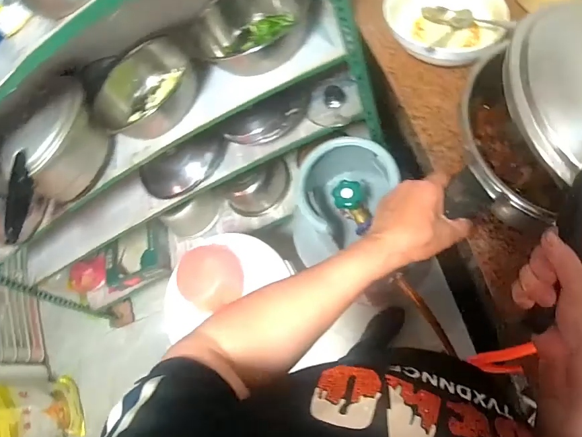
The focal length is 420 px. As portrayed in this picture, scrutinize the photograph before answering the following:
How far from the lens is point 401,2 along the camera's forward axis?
61.1cm

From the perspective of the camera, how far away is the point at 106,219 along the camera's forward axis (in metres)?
1.21

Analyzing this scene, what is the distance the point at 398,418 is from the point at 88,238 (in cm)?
121.4

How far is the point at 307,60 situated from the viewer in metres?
0.87

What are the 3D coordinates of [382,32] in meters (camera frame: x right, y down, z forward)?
(0.145, -0.325, 0.659)

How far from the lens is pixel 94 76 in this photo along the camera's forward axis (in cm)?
85.9

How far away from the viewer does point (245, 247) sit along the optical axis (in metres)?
1.18

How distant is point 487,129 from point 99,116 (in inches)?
32.39

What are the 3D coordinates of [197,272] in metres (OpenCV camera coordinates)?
(-0.241, 0.131, 1.036)

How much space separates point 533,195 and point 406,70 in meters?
0.30

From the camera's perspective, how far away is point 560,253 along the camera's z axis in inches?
10.77

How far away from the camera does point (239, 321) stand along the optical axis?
0.35 metres

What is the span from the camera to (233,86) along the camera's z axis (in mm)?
882

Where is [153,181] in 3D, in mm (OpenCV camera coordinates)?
(-395, -108, 1141)

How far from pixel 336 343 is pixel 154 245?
2.218ft

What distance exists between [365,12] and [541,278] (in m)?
0.60

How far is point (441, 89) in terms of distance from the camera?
625 mm
